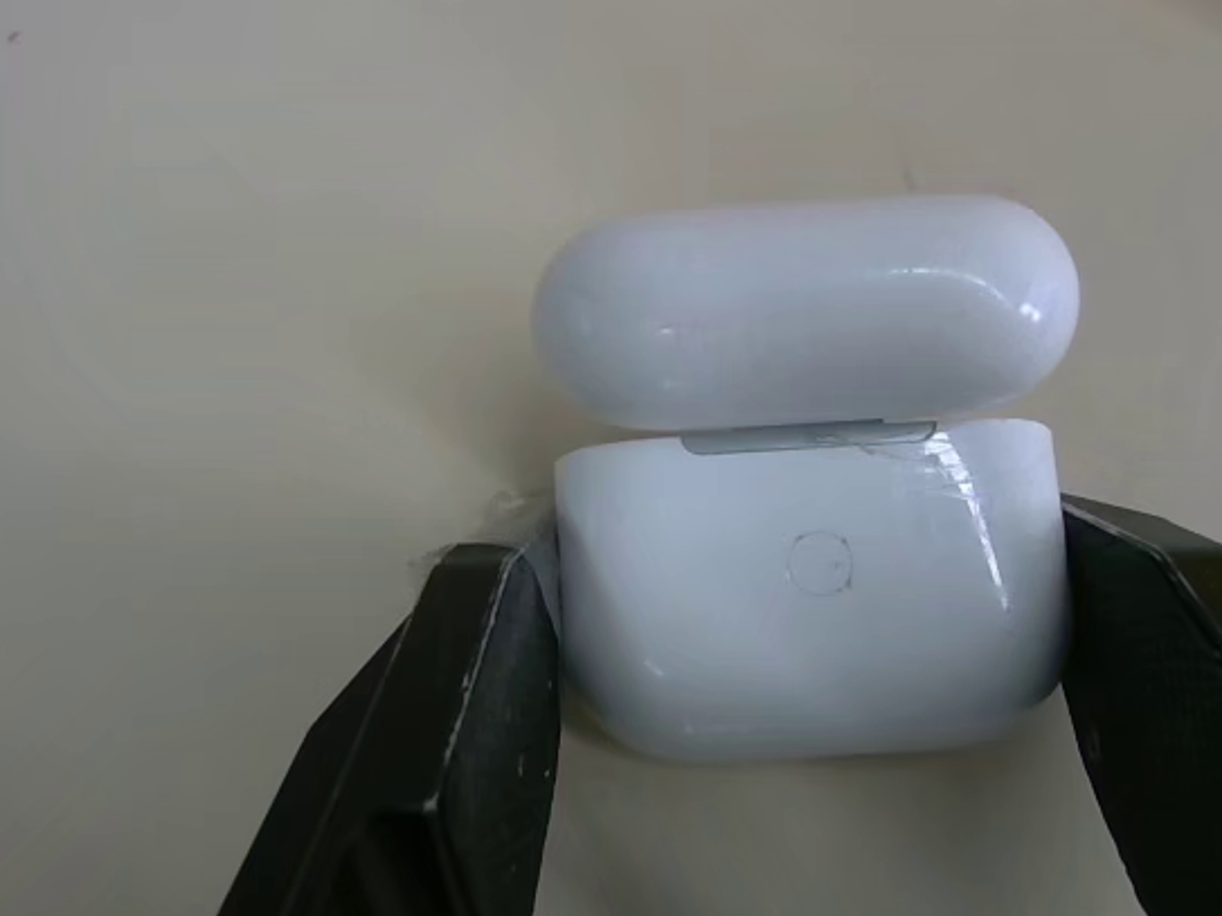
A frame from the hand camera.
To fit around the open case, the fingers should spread 50 mm.
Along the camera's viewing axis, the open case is 84 mm out.
